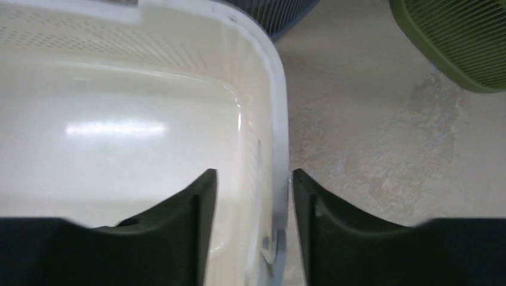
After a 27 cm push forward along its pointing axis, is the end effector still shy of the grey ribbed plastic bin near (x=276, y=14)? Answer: Nope
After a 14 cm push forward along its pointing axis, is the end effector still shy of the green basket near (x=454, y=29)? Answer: Yep
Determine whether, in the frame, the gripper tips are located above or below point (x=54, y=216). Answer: Above
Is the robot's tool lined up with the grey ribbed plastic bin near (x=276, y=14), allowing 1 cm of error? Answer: Nope
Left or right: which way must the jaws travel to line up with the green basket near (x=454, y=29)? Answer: Right
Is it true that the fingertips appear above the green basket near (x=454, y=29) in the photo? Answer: Nope
